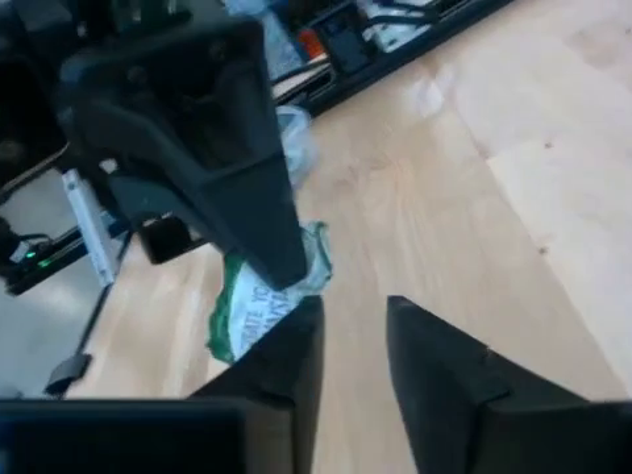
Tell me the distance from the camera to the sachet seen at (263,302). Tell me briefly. About 11.9 cm.
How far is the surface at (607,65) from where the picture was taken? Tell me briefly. 28.9 cm or so.
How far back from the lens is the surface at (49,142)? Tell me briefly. I'd estimate 15.4 cm.
